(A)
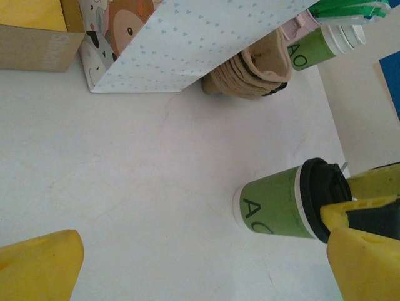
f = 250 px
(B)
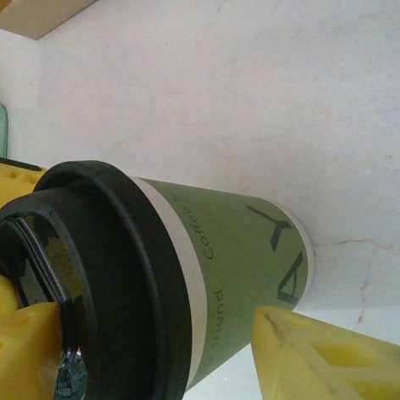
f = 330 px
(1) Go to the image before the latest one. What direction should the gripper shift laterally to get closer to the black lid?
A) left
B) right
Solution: B)
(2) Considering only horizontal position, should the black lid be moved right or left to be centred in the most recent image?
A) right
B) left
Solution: A)
